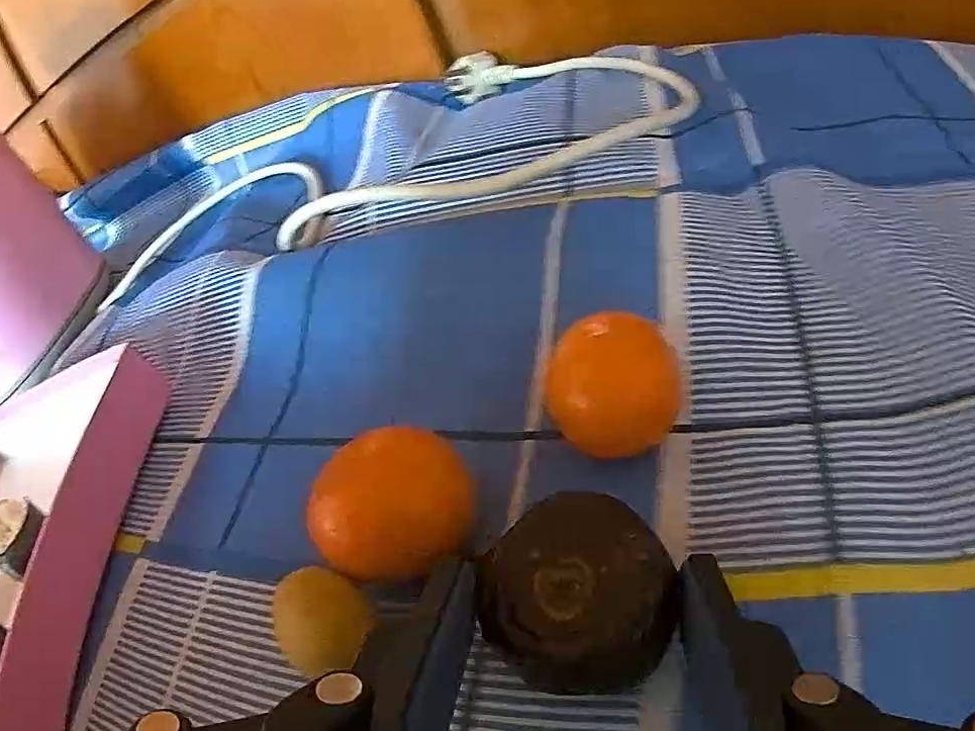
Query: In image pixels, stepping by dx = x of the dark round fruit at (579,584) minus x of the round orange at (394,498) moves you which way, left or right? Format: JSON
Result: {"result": "right"}
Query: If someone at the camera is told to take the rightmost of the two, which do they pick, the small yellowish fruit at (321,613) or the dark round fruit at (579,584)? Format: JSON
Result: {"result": "the dark round fruit"}
